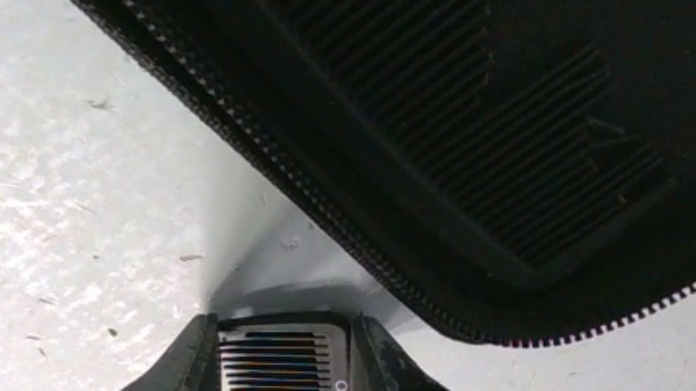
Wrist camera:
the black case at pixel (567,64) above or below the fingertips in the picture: Above.
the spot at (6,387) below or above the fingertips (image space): Below.
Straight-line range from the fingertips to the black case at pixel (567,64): 78 mm.
